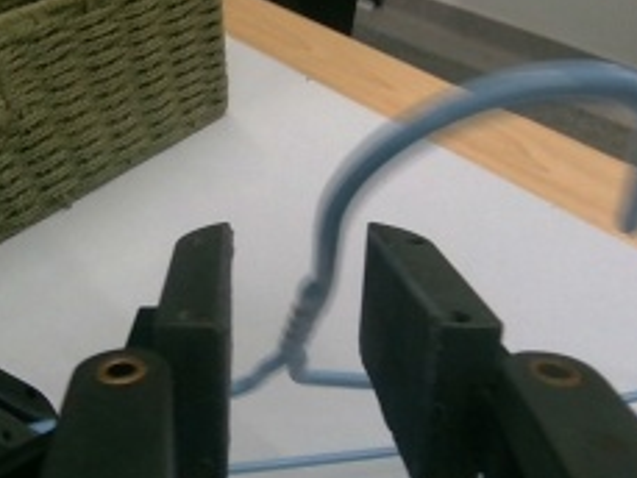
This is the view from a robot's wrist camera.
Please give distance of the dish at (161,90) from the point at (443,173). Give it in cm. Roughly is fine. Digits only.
not in this picture
